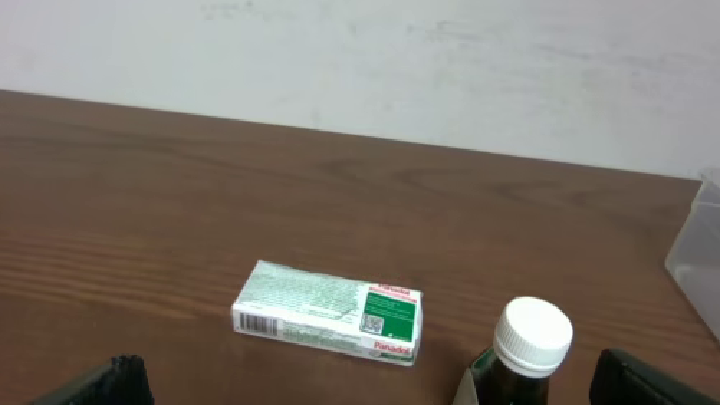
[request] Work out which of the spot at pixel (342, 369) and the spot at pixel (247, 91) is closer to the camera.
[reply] the spot at pixel (342, 369)
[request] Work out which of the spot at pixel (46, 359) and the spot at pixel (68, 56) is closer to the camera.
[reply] the spot at pixel (46, 359)
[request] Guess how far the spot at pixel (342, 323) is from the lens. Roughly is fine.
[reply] 12 inches
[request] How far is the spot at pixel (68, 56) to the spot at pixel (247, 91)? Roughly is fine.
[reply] 9 inches
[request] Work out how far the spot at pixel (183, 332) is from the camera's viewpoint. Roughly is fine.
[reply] 12 inches
